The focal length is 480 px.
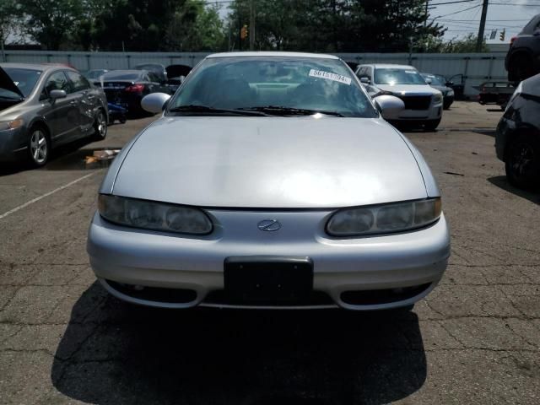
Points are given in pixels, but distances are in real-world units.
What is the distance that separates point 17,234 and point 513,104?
5.76 metres

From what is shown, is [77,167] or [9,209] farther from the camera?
[77,167]

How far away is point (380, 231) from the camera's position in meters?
2.20

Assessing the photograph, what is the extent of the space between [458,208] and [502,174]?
2.26 metres

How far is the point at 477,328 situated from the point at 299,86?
6.53ft

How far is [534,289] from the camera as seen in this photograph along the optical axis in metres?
3.20

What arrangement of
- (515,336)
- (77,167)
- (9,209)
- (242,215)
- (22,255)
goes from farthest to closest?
1. (77,167)
2. (9,209)
3. (22,255)
4. (515,336)
5. (242,215)

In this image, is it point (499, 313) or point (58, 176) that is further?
point (58, 176)

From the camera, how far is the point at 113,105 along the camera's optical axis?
11625 millimetres

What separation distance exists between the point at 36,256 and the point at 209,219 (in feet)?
6.98

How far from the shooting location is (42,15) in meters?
57.3

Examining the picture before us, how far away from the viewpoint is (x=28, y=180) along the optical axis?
6047 millimetres

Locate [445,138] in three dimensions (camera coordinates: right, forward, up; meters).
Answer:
(3.75, 10.30, 1.36)

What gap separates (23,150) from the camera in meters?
6.45

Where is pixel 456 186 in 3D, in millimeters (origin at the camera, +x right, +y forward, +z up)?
(2296, 5938, 202)

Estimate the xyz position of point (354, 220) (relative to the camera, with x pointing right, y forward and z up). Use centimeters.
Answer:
(38, 217, -8)

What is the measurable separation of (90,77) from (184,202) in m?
14.6

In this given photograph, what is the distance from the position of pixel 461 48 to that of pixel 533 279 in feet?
215

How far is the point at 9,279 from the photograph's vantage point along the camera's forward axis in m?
3.25

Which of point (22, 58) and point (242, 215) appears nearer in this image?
point (242, 215)

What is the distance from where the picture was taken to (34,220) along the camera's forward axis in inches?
176

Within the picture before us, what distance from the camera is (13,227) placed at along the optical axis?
14.0ft

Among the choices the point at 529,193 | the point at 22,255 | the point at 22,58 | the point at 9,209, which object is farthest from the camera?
the point at 22,58
